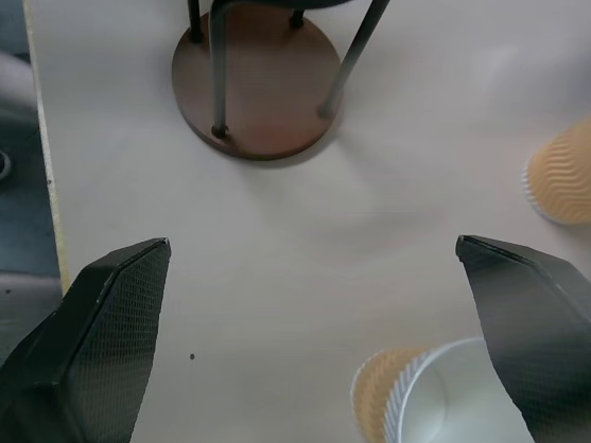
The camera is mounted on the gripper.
1. Looking at this photo, what's the depth of the spot at pixel [374, 332]?
23.9 centimetres, roughly.
2. Which is the closer of the two, the spot at pixel [210, 167] or the spot at pixel [10, 286]?
The spot at pixel [210, 167] is closest.
3. Point to any cup, then give the depth in centimetres. Write "none" for anything that's not in the picture.
[439, 402], 23.4 centimetres
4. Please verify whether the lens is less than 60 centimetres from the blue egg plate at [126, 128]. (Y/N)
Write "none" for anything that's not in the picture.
none
